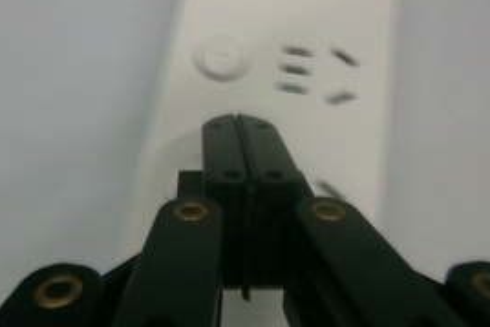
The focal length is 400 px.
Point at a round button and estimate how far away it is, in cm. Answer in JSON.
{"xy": [223, 57], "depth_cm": 13.0}
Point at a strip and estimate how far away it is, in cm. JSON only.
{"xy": [286, 86], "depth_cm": 12.0}
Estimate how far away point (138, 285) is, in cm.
5.8
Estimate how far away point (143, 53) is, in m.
0.168
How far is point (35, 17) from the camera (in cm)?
17.6
